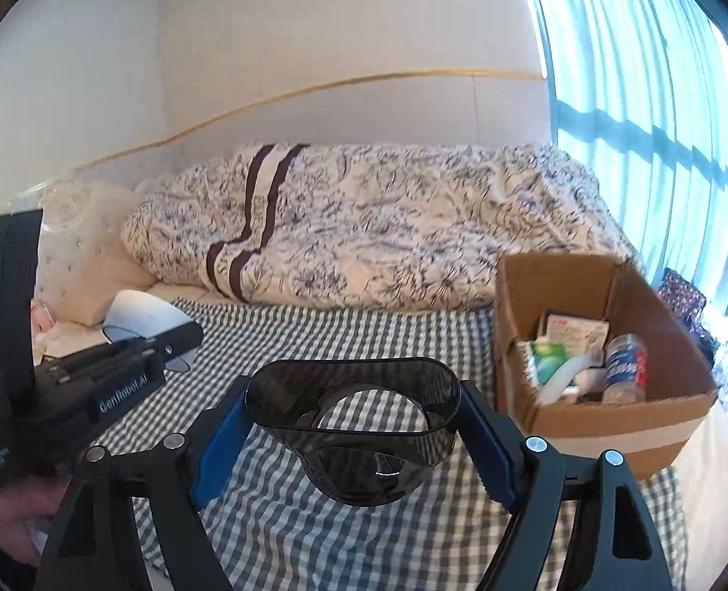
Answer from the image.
**Question:** Which is closer: point <283, 311>, point <290, 162>?
a: point <283, 311>
b: point <290, 162>
**Answer:** a

**Question:** How far does point <242, 358> lie from the point of view of this shot?
a: 0.34 m
b: 0.51 m
**Answer:** b

**Question:** Distance from point <345, 510> to point <283, 311>?
a: 1.35 m
b: 0.43 m
c: 0.77 m
**Answer:** b

**Question:** How far off is point <110, 310> from whoever took this picture?
a: 0.34 m
b: 1.44 m
c: 0.70 m
d: 0.16 m
**Answer:** d

**Question:** delta depth point <443, 294> vs point <345, 510>?
a: 0.28 m
b: 0.20 m
c: 0.40 m
**Answer:** a

**Question:** Let me check the distance from point <110, 310> to point <242, 358>.
a: 0.37 m
b: 0.55 m
**Answer:** a

**Question:** Is point <558, 228> out past 0.3 m from the camera?
a: Yes
b: No
**Answer:** a

**Question:** Find the distance between point <558, 228> and point <443, 294>.
a: 0.28 m
b: 0.53 m
**Answer:** a

